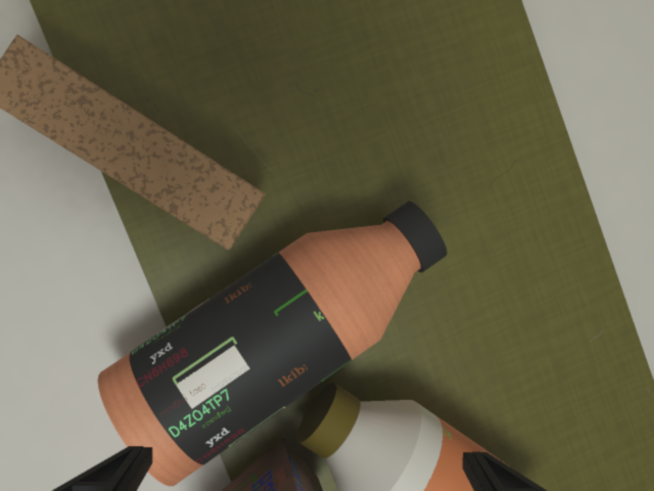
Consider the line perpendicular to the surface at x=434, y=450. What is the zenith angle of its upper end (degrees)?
39
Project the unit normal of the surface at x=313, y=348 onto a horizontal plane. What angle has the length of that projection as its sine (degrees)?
18
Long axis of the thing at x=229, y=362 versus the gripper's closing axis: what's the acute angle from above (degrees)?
35
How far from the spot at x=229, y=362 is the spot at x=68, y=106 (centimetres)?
11.8
